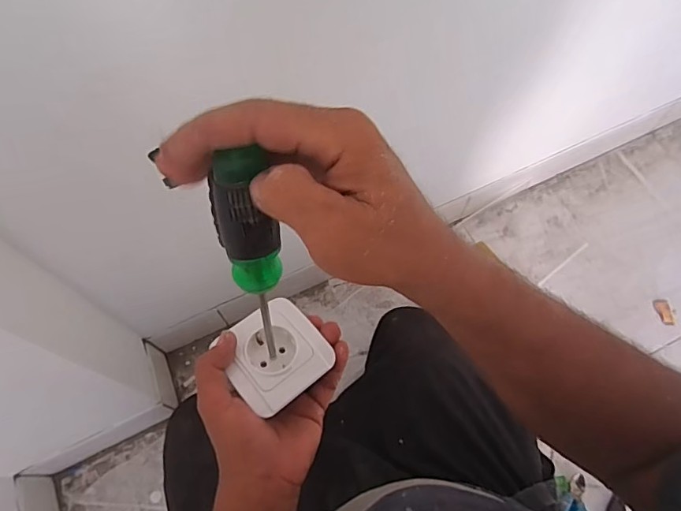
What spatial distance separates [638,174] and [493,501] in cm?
89.8

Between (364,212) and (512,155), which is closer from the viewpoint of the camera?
(364,212)

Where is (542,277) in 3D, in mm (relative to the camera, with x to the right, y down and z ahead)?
(391, 43, 938)

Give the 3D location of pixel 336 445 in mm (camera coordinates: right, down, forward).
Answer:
(-5, 254, 651)

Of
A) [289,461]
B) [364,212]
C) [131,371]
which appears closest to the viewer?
[364,212]

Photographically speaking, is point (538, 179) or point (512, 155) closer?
point (512, 155)

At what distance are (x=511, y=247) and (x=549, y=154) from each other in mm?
198

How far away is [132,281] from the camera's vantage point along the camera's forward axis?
0.737 metres

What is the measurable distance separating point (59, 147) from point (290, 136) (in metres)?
0.499

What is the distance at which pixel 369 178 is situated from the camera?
20.4cm

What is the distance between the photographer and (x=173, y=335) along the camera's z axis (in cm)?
81.5

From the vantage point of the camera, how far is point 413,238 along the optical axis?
215 mm

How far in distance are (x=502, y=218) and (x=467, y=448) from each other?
55.2cm

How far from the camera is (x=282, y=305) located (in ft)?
1.355

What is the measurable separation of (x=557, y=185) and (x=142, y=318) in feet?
2.804

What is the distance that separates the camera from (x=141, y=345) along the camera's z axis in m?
0.753

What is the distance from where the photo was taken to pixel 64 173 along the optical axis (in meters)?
0.607

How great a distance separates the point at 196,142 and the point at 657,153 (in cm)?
115.3

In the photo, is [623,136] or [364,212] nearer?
[364,212]

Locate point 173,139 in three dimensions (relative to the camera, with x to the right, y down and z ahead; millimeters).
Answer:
(-74, -51, 215)

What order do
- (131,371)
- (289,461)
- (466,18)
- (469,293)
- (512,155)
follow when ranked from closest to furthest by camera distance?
(469,293)
(289,461)
(131,371)
(466,18)
(512,155)

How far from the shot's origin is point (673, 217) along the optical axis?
0.992 meters

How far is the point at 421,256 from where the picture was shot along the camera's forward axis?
22.2 cm
